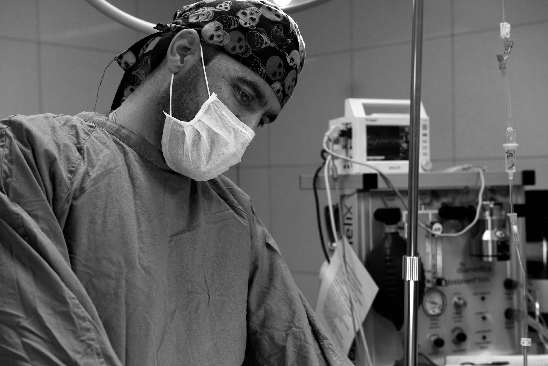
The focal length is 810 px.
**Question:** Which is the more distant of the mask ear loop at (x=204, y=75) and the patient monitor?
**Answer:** patient monitor

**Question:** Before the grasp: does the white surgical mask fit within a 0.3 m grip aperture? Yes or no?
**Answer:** Yes.

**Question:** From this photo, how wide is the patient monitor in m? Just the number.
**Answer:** 0.23

